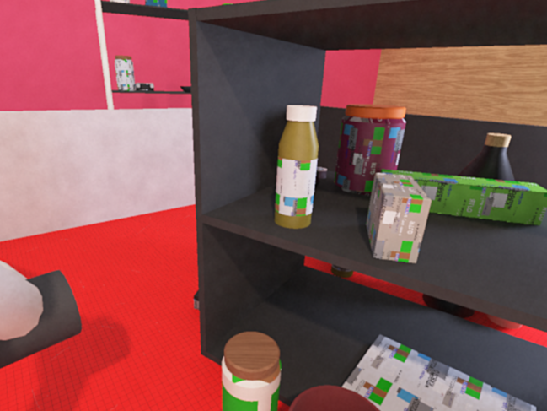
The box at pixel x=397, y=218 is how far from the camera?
305 millimetres.
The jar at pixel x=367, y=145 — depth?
485 millimetres.
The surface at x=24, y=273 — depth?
652 millimetres.
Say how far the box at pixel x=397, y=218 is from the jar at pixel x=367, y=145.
204 millimetres.
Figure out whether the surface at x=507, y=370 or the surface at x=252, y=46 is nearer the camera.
The surface at x=252, y=46.
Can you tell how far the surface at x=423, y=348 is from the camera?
516 millimetres.
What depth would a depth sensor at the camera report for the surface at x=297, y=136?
348 millimetres.
